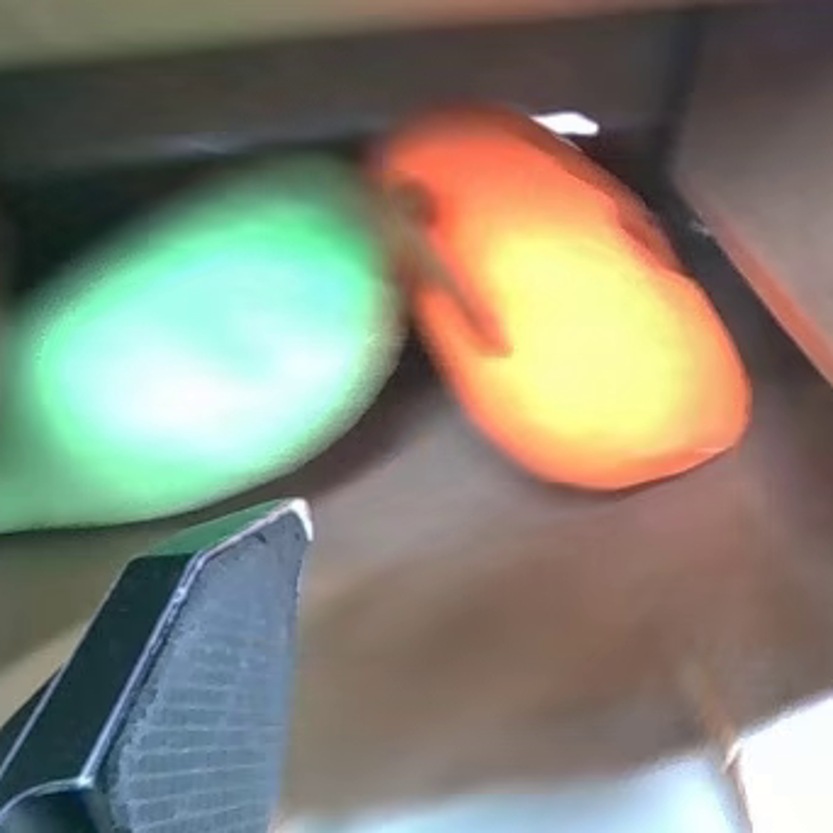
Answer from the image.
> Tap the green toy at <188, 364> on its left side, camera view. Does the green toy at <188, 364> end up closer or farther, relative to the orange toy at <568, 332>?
closer
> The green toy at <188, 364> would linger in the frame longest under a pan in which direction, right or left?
left
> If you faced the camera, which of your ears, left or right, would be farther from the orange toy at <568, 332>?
right
